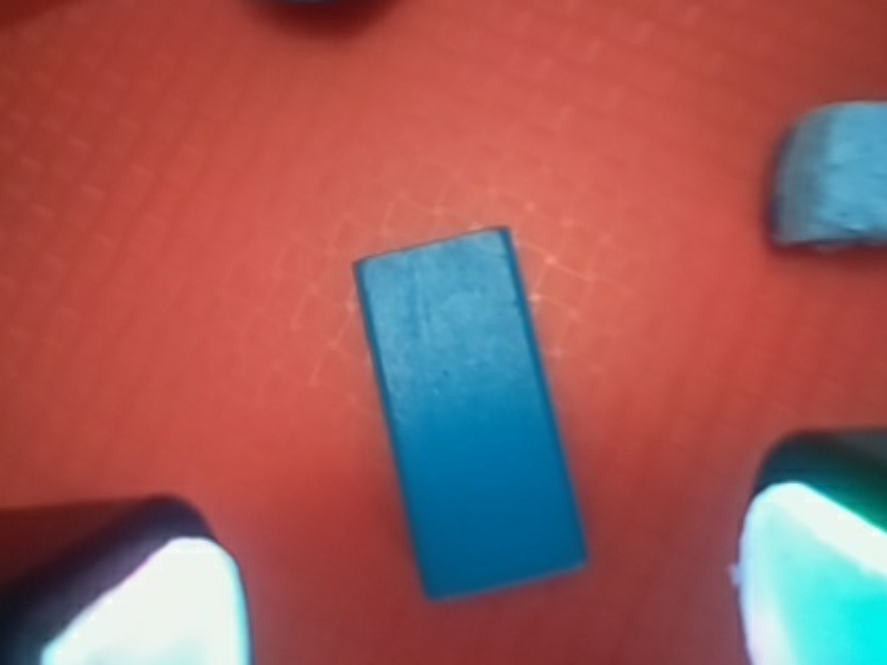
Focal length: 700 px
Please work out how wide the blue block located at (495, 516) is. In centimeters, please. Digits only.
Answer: 2.7
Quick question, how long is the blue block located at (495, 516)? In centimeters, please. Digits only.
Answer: 6.0
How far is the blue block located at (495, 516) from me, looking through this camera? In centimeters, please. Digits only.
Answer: 11.7
